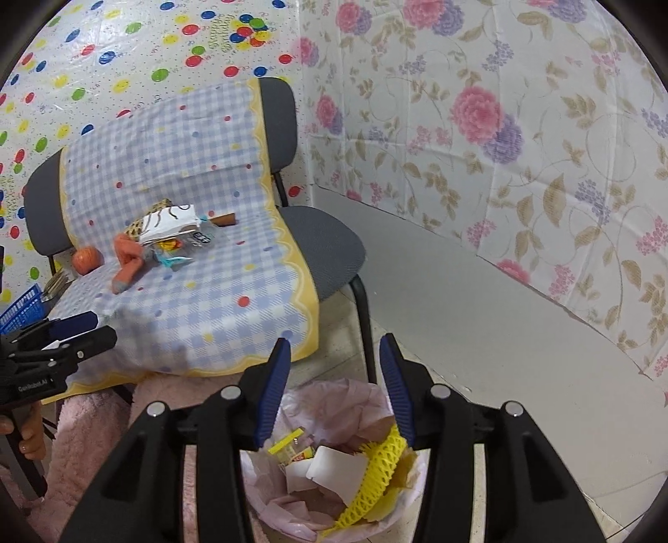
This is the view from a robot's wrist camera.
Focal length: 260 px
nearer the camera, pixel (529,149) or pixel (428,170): Pixel (529,149).
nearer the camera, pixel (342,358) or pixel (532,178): Pixel (532,178).
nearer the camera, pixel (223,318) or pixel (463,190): Pixel (223,318).
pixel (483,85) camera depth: 0.287 m.
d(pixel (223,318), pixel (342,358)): 0.561 m.
